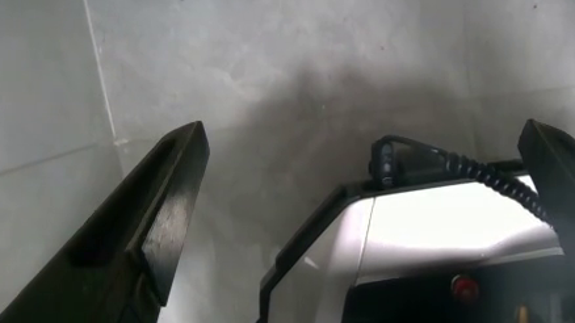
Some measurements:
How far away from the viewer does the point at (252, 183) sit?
67.6 cm.

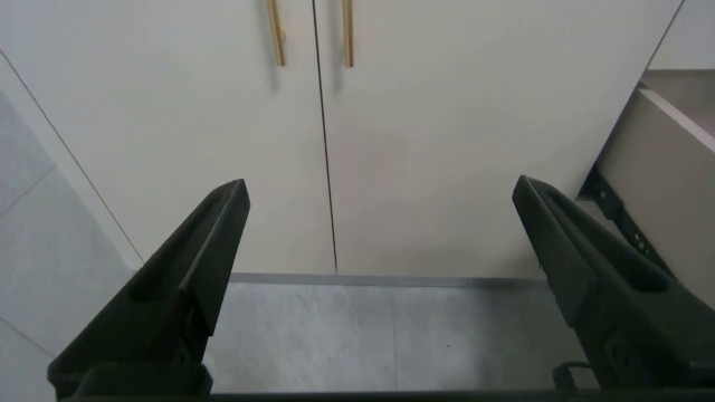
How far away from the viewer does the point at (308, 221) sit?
62.4 cm.

